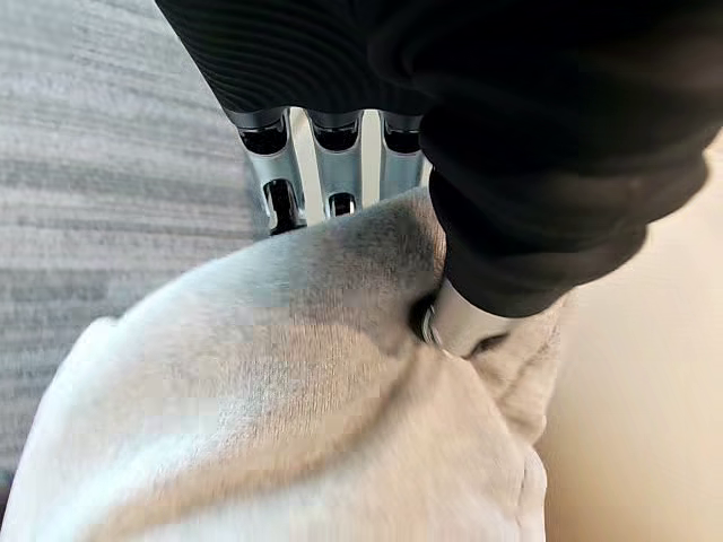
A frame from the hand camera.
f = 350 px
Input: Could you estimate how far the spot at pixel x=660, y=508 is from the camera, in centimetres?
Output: 13.5 centimetres.
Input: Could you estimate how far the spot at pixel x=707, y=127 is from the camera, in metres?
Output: 0.039 metres.
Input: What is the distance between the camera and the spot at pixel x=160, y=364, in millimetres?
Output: 81 millimetres.
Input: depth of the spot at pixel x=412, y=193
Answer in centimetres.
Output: 9.6 centimetres.
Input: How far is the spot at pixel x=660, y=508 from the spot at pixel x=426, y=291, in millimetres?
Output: 136 millimetres.
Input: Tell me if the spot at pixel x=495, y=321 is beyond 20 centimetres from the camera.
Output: No.
